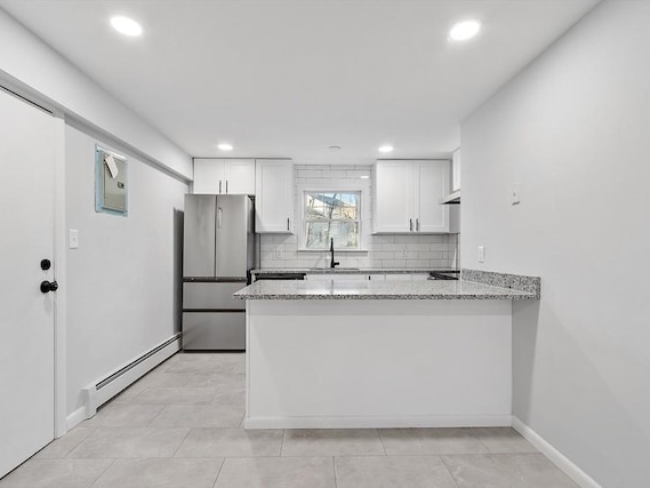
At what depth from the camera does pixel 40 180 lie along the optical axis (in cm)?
221

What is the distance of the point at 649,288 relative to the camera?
1.55m

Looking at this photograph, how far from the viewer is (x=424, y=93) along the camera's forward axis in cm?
282

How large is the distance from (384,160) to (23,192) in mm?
3677

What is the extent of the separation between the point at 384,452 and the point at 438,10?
7.62ft

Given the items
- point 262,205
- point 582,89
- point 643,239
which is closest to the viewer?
point 643,239

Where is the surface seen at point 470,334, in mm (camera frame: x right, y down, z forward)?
(921, 574, 2483)

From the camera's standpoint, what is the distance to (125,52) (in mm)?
2255

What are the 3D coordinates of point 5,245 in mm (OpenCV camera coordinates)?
(-1618, 6, 1967)

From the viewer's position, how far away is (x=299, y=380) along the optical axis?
2.45 meters

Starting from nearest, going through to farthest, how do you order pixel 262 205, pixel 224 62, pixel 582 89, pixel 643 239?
pixel 643 239, pixel 582 89, pixel 224 62, pixel 262 205

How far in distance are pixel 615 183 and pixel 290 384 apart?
79.2 inches

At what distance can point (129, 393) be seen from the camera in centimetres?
306

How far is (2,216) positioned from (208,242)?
2.41 m

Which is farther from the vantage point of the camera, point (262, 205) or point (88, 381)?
point (262, 205)

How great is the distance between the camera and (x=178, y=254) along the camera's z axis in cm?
443

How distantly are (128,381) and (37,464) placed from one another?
111 cm

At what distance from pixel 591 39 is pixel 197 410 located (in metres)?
3.17

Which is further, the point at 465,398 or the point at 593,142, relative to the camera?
the point at 465,398

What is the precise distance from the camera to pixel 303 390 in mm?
2446

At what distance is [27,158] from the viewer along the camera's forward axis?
2.12 metres

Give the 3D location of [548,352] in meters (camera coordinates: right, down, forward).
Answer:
(1.23, 0.60, 2.15)

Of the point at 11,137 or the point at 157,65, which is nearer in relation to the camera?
the point at 11,137
